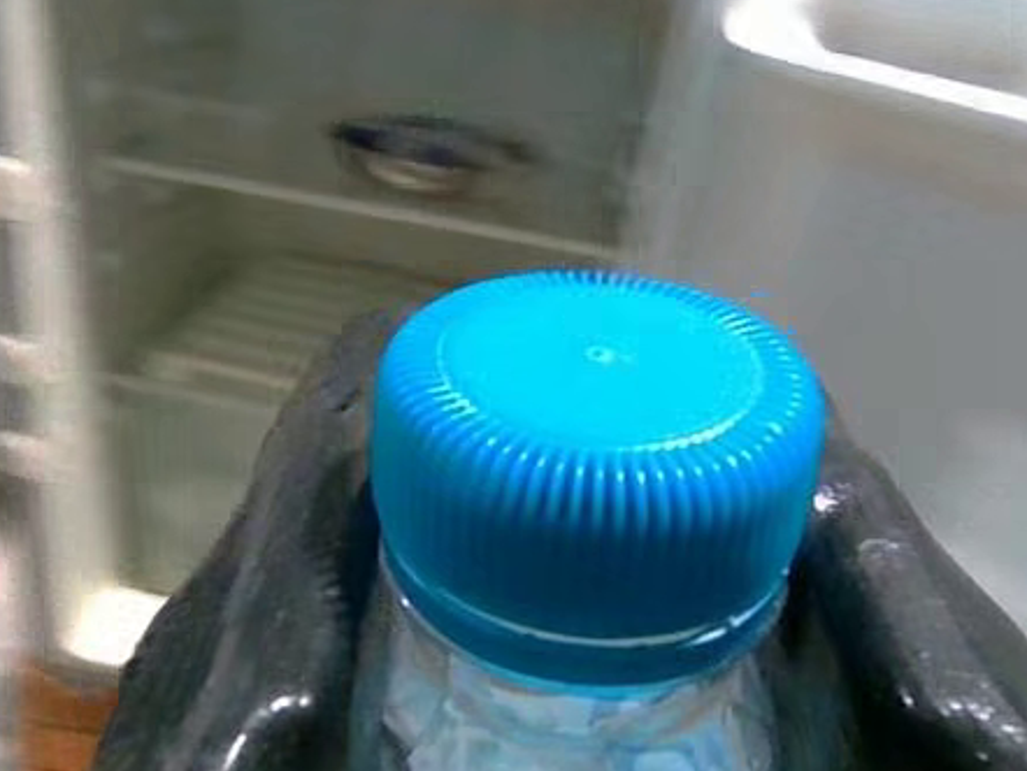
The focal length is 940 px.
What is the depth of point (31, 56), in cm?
58.5
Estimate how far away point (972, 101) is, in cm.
32.2
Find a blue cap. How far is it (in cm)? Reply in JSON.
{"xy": [595, 440], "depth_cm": 5.9}
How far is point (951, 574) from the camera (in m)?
0.06
